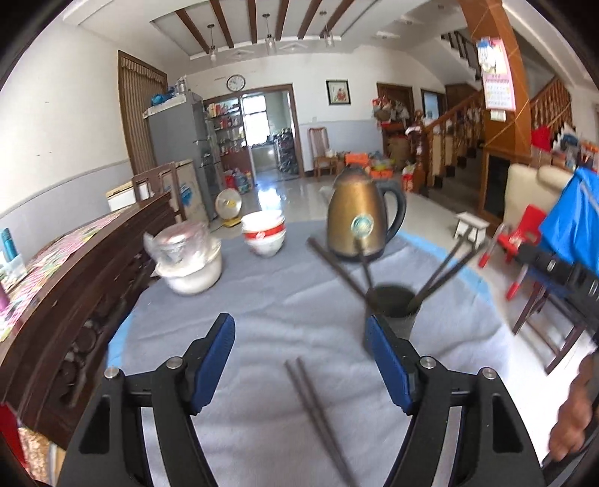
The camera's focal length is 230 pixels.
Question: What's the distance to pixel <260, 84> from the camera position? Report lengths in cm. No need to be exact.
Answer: Approx. 350 cm

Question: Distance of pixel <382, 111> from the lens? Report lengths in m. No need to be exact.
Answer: Approx. 3.99 m

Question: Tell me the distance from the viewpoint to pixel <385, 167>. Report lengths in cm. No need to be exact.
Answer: Approx. 400 cm

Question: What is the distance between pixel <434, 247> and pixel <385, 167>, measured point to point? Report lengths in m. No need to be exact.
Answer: Approx. 4.06 m

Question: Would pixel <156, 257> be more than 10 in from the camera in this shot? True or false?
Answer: True

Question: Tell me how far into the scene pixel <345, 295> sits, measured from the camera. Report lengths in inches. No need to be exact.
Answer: Approx. 18 in

